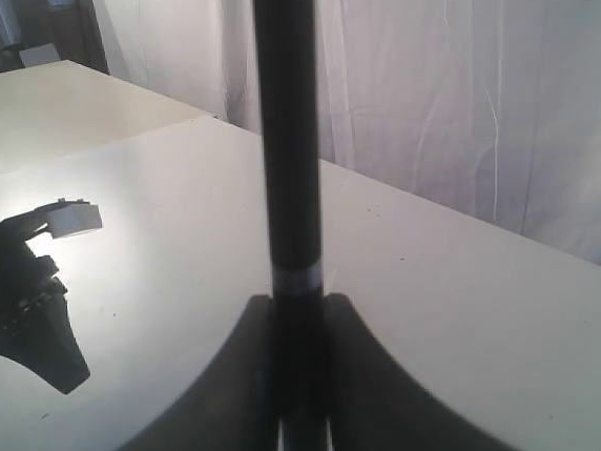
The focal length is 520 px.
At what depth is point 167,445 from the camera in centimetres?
6.7

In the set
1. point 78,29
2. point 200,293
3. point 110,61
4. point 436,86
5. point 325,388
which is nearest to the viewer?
point 325,388

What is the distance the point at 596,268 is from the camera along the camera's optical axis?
0.58 m

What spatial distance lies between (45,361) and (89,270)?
0.33m

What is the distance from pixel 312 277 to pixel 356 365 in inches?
0.67

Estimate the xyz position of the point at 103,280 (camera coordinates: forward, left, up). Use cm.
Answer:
(65.9, 25.0, -6.9)

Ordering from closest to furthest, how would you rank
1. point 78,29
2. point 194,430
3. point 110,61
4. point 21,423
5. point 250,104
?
point 194,430 < point 21,423 < point 250,104 < point 110,61 < point 78,29

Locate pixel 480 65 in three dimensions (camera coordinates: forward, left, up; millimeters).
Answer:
(712, -248, 220)

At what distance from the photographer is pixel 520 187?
0.73 metres

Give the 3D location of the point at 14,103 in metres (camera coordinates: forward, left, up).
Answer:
(1.680, 0.942, 0.401)

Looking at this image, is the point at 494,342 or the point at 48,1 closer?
the point at 494,342

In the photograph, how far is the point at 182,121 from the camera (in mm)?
1280

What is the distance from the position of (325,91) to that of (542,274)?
0.59 metres

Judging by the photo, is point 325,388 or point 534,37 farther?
point 534,37

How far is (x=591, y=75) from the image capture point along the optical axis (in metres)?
0.60

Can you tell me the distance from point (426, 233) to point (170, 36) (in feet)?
4.21

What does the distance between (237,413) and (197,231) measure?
0.69 meters

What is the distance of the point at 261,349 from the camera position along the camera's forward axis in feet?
0.31

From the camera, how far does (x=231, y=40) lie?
129.9 centimetres

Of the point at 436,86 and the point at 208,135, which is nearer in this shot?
the point at 436,86

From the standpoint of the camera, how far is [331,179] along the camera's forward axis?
0.87 meters

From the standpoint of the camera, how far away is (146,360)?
0.52 m
